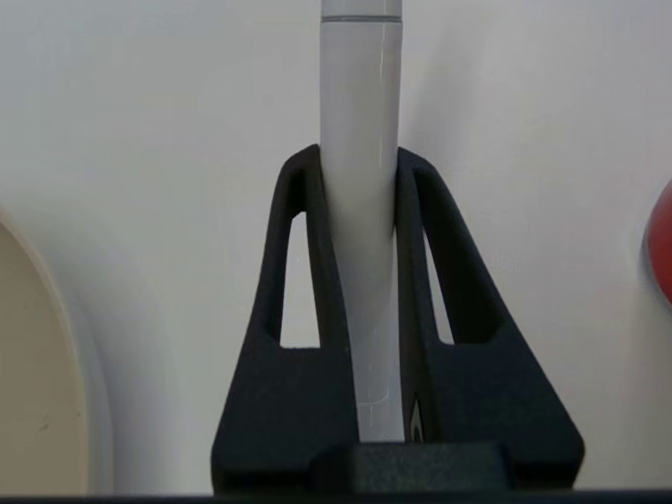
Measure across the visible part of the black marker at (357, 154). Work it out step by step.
True size ≈ 1.5 cm
Edges: (321, 154), (396, 154)
Size in the image = 396 - 321 = 75 px
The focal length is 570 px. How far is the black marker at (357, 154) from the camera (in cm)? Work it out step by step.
Depth = focal length · true size / size in the image = 570 · 1.5 / 75 = 11.4 cm
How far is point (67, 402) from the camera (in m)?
0.177
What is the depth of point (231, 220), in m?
0.198
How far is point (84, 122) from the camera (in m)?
0.231
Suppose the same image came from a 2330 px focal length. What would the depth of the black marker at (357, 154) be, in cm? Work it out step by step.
Depth = focal length · true size / size in the image = 2330 · 1.5 / 75 = 46.6 cm
